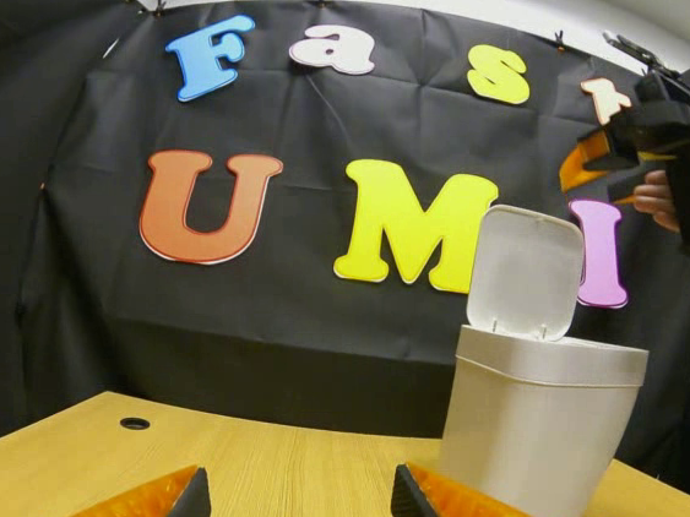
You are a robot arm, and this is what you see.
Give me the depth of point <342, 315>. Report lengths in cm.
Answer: 79.6 centimetres
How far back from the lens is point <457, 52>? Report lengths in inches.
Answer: 40.1 inches
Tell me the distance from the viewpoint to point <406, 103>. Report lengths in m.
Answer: 0.942 metres
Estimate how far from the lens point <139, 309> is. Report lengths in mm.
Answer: 737 millimetres
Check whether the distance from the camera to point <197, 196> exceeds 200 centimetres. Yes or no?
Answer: No
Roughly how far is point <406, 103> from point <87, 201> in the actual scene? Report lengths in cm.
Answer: 82.4 centimetres
